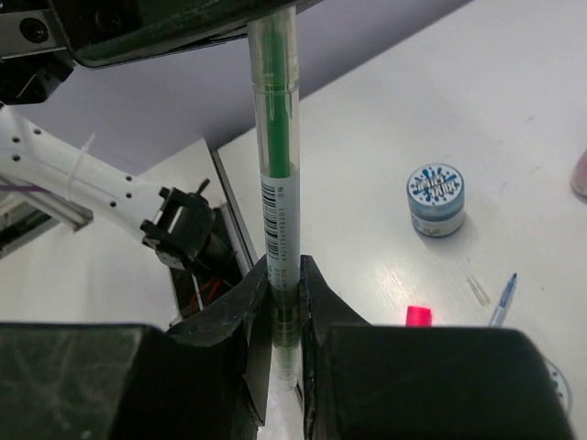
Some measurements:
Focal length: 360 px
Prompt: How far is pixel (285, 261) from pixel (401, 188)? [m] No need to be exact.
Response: 0.43

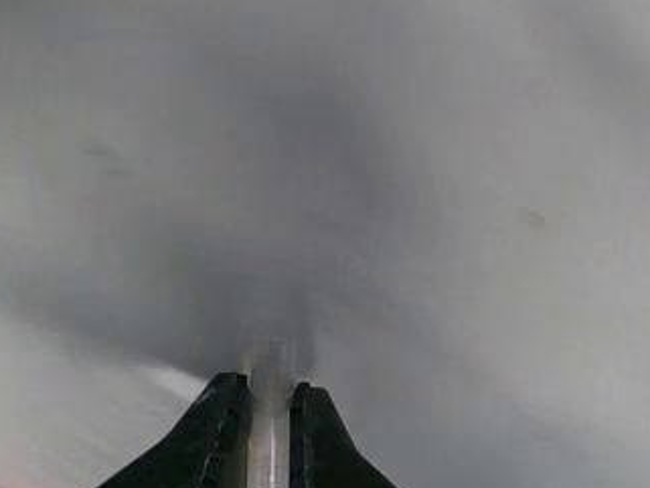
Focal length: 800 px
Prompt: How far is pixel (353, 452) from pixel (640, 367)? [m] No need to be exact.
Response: 0.09

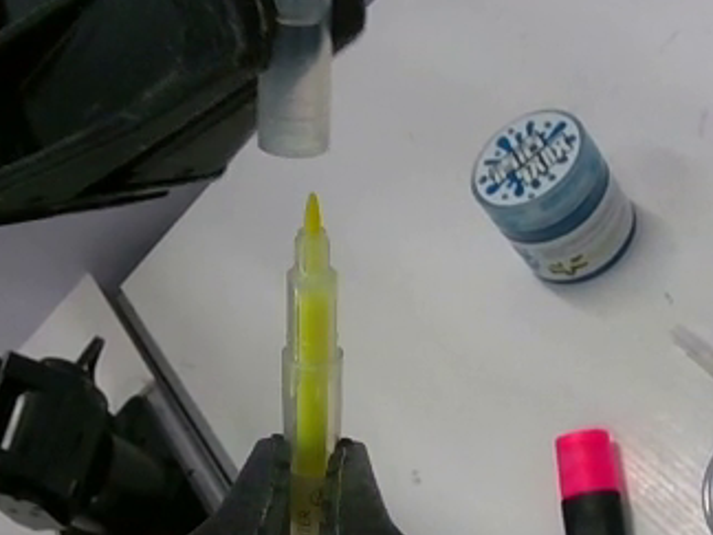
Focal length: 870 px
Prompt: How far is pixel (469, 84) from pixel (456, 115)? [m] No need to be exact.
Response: 0.03

